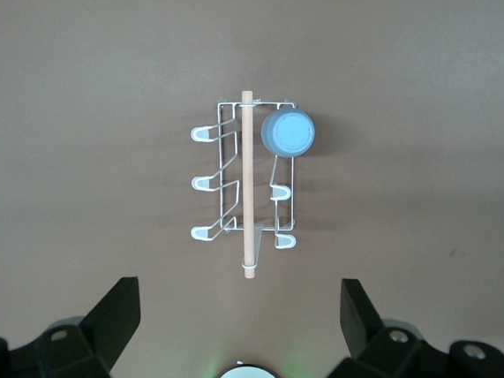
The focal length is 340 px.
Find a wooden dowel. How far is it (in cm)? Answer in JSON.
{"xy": [247, 94], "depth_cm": 41.9}
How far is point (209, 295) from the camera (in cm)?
66.9
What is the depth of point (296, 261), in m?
0.65
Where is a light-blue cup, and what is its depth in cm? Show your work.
Location: (287, 131)
Endpoints: (288, 108), (288, 156)
Apparent size = 156 − 108 = 48 px
Actual size ≈ 6.3 cm
Depth = focal length × actual size / apparent size = 340 × 6.3 / 48 = 44.6 cm
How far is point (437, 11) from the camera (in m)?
0.55
